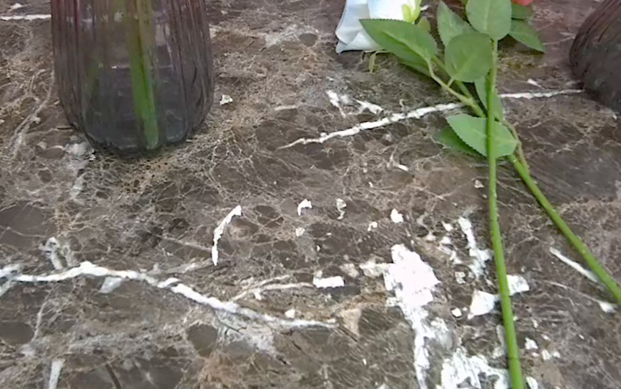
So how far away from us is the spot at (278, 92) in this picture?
37.6 cm

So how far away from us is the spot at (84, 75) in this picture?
25.9 cm

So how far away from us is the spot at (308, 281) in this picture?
29.5 cm

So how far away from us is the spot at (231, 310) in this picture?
27.5 cm

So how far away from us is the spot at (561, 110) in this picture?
42.6 cm

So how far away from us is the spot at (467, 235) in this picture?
33.8 cm

